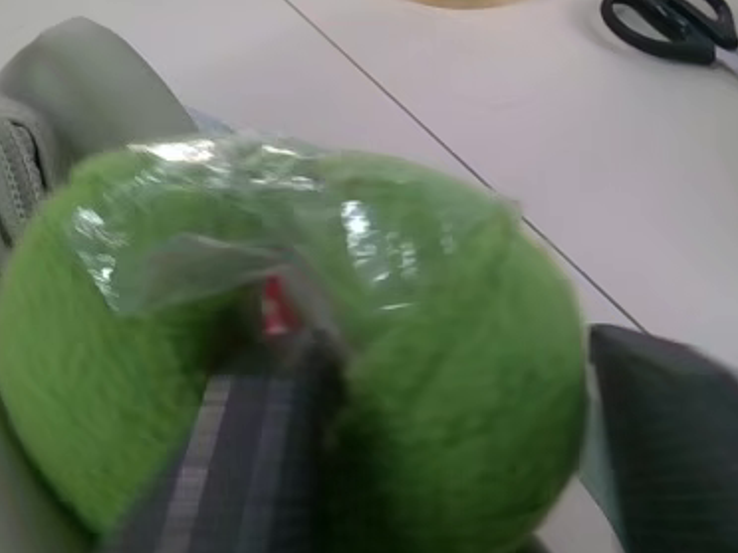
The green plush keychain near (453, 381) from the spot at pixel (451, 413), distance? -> 3 millimetres
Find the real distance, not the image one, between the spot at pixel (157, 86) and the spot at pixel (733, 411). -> 127 millimetres
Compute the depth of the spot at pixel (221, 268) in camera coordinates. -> 94 millimetres
